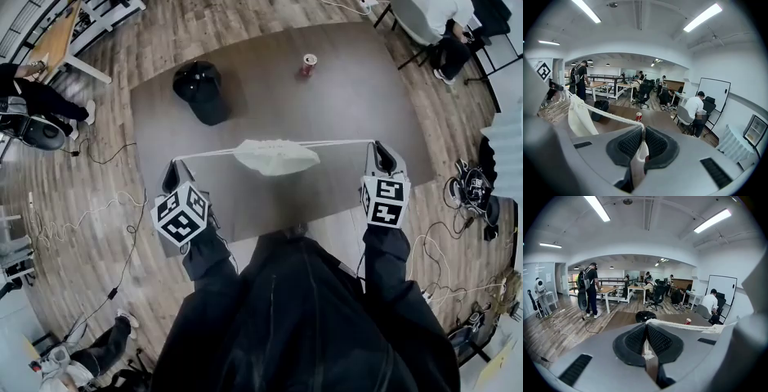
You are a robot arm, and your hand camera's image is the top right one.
| depth reading for the spot at 602,52 | 1.8 m. |
| the spot at 602,96 z distance from camera | 2.5 m. |
| depth to the spot at 675,83 | 3.9 m. |
| the spot at 599,93 depth (from camera) | 2.6 m. |
| the spot at 623,85 distance from lens | 2.4 m. |
